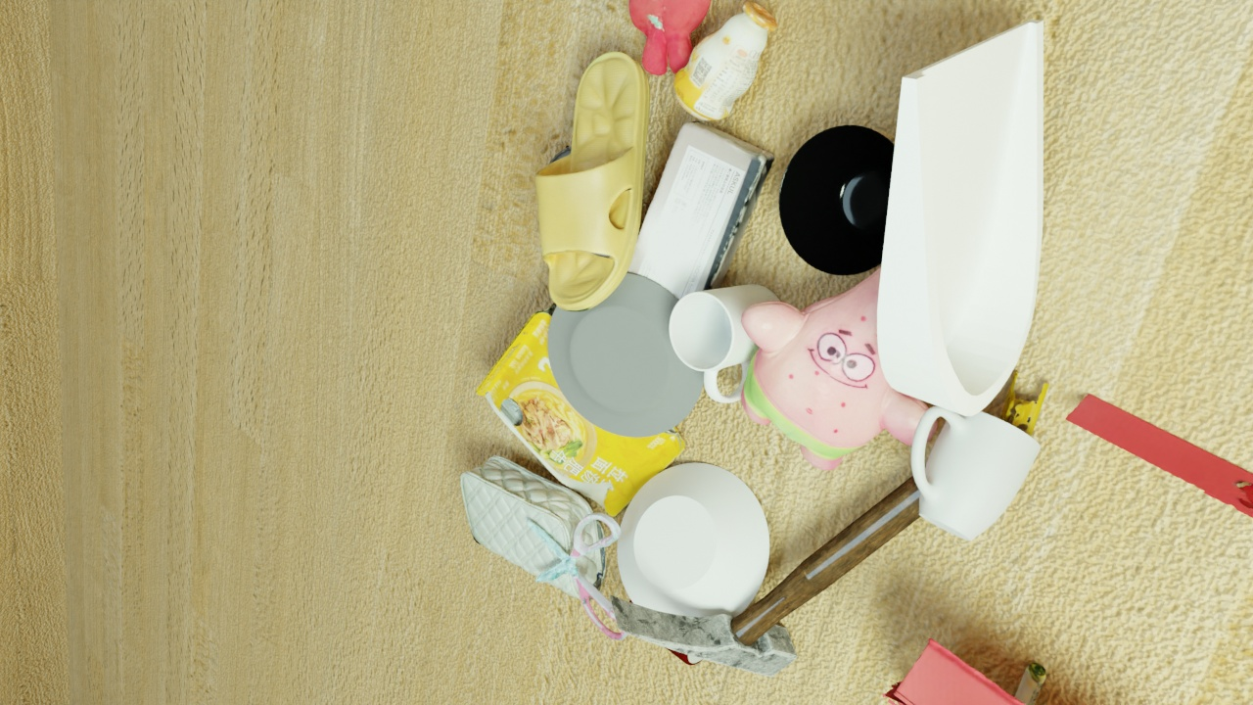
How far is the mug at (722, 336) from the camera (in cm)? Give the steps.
Endpoints: (723, 287), (722, 403)
Real size ≈ 11.1 cm
Apparent size = √((723 − 722)² + (403 − 287)²) = 116 px
Focal length ≈ 900 px
Depth = focal length × real size / apparent size = 900 × 11.1 / 116 = 86.1 cm
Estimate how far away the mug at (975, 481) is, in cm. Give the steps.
Endpoints: (991, 415), (935, 525)
Real size ≈ 9.7 cm
Apparent size = √((991 − 935)² + (525 − 415)²) = 123 px
Depth = focal length × real size / apparent size = 900 × 9.7 / 123 = 71.0 cm
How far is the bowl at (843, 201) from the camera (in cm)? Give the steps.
Endpoints: (837, 126), (837, 275)
Real size ≈ 12.9 cm
Apparent size = 275 − 126 = 149 px
Depth = focal length × real size / apparent size = 900 × 12.9 / 149 = 77.9 cm
